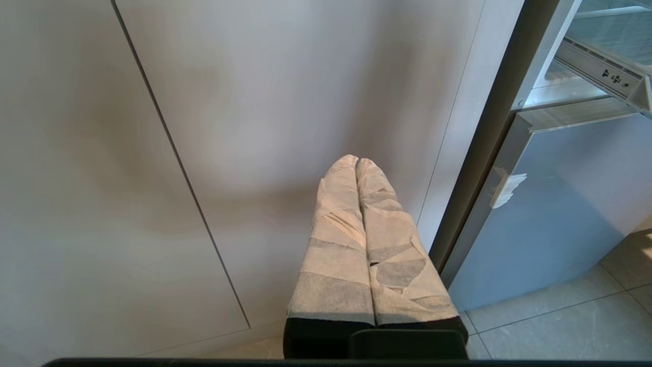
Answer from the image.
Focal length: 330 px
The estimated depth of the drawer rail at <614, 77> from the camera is 494 mm.
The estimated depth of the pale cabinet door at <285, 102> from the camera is 483 mm.
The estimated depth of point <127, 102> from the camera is 419 mm.
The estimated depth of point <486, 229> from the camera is 748 mm.
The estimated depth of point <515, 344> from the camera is 1072 mm.
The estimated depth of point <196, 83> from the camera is 428 mm.
